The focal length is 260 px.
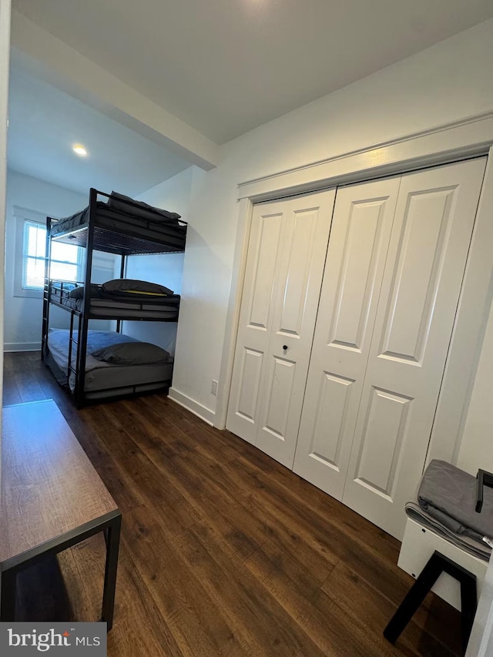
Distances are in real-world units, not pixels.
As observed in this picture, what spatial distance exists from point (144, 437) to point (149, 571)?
106 centimetres

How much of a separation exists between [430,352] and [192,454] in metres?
1.67

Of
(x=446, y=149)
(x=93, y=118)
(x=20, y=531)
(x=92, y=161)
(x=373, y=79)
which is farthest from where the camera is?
(x=92, y=161)

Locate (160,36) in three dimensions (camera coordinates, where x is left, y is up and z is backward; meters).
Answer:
(0.48, 1.62, -1.42)

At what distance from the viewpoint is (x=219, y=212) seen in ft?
7.73

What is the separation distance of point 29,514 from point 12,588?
6.7 inches

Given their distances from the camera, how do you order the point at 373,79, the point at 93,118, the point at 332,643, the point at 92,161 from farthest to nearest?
the point at 92,161 → the point at 93,118 → the point at 373,79 → the point at 332,643

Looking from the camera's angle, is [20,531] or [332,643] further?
[332,643]

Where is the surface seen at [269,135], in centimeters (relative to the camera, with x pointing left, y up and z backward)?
(-17, 147, -197)

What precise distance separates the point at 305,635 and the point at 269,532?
0.42 metres

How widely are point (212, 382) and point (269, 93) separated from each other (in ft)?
7.28

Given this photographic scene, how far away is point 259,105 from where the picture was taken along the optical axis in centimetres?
183

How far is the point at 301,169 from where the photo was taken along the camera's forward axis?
5.75 ft

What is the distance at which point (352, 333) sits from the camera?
1.57m

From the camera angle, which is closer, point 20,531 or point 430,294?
point 20,531

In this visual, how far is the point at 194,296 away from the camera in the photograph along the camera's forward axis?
261 centimetres

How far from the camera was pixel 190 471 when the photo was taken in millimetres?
1720

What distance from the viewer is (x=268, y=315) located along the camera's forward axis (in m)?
2.01

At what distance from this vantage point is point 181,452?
6.28 feet

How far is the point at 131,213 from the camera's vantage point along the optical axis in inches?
93.1

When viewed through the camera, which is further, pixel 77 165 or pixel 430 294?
pixel 77 165

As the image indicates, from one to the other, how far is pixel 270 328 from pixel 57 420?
4.62ft

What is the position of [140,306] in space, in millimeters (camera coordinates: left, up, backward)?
(1071, 226, -2600)
